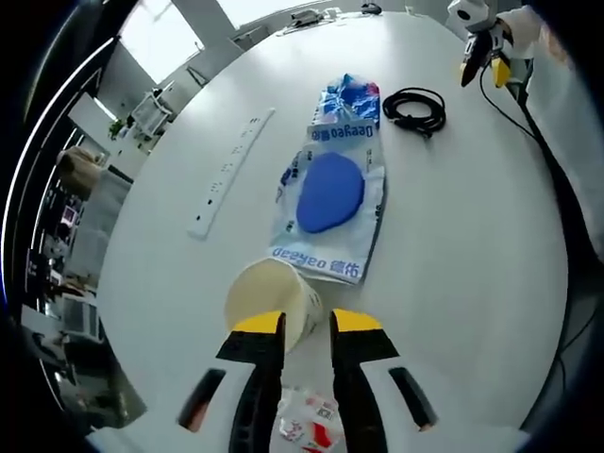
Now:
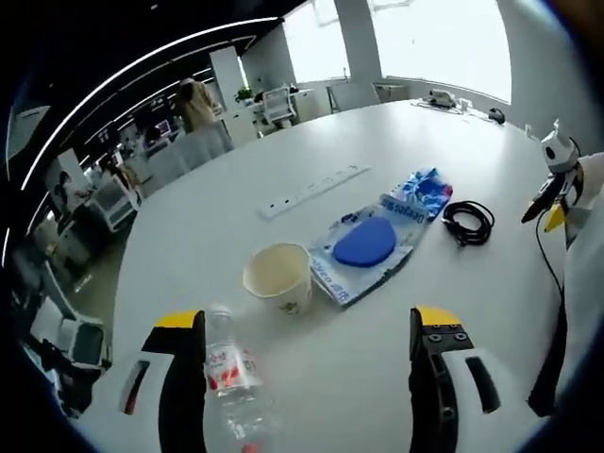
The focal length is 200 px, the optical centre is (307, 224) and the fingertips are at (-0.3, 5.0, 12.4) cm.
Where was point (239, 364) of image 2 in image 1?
[318, 422]
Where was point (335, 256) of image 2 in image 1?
[306, 229]
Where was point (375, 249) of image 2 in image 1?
[345, 192]
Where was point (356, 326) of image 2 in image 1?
[388, 292]
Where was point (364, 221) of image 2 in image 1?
[308, 168]
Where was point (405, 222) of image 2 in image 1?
[354, 143]
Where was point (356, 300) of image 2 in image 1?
[367, 265]
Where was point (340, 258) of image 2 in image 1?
[314, 228]
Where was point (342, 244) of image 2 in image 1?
[303, 210]
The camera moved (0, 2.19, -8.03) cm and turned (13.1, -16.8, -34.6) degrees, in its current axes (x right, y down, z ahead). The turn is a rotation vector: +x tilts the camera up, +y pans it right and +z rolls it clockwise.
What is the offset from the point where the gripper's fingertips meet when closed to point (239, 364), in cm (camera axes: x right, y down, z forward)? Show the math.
Match in image 1: (318, 422)
Lens distortion: too large to triangulate
Depth ≈ 15.2 cm
Right of the camera ≈ -6.7 cm
Down from the camera ≈ 13.8 cm
Offset = (right, down, depth) − fingertips = (-6.7, 13.8, 15.2) − (-0.3, 5.0, 12.4) = (-6.4, 8.8, 2.8) cm
Would the fingertips close on that exact spot? no
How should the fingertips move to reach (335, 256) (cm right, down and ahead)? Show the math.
Match in image 1: (306, 229)
Lens distortion: small
Without the rotation = (306, 229) rotated by (-13.1, 16.8, 34.6) degrees = (347, 291)
Disparity in y = 291 − 256 = 35 px
Pixels from centre = 291 − 224 = 67 px
Depth = (focal length × move down − pixels from centre × move ahead) ÷ disparity = (200 × 2.19 − 67 × (-8.03)) ÷ 35 = (438 − (-538.01)) ÷ 35 = 976.01 ÷ 35 = 27.9 cm
Right of the camera = (x − centre x) × depth ÷ focal length = (335 − 307) × 27.9 ÷ 200 = 3.9 cm
Down from the camera = (y − centre y) × depth ÷ focal length = (256 − 224) × 27.9 ÷ 200 = 4.5 cm
Offset = (right, down, depth) − fingertips = (3.9, 4.5, 27.9) − (-0.3, 5.0, 12.4) = (4.2, -0.5, 15.5) cm
Would the fingertips close on that exact spot? no
